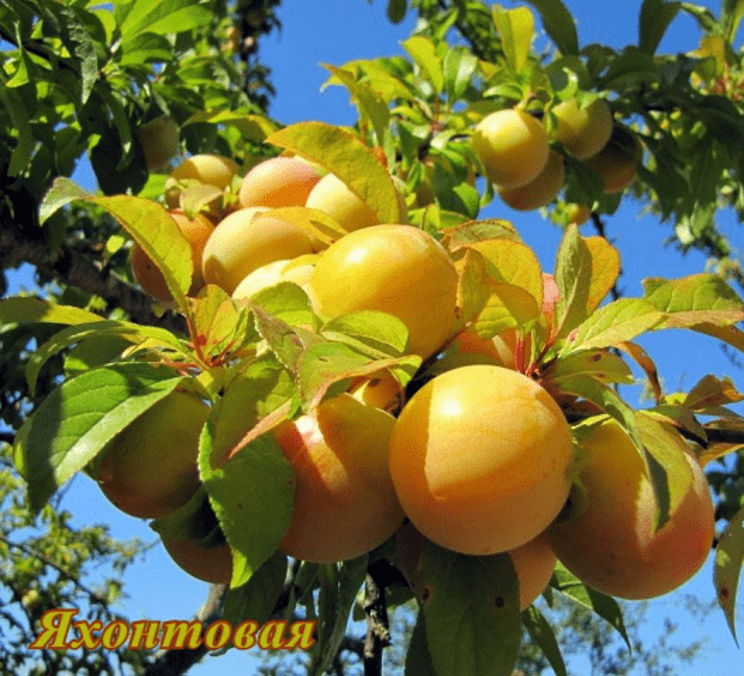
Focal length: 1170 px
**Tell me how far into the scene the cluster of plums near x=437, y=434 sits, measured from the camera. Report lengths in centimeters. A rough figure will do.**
Roughly 23cm from the viewpoint.

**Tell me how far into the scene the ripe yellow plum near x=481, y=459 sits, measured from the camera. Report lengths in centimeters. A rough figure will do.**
Roughly 23cm from the viewpoint.

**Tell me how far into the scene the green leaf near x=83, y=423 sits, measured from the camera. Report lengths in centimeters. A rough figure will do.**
Roughly 24cm from the viewpoint.

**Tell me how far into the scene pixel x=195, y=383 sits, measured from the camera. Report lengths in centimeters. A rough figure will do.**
Roughly 26cm from the viewpoint.

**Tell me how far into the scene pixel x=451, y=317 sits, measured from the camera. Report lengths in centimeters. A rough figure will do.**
Roughly 27cm from the viewpoint.

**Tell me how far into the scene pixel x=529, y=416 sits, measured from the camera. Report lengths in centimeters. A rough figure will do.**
Roughly 23cm from the viewpoint.

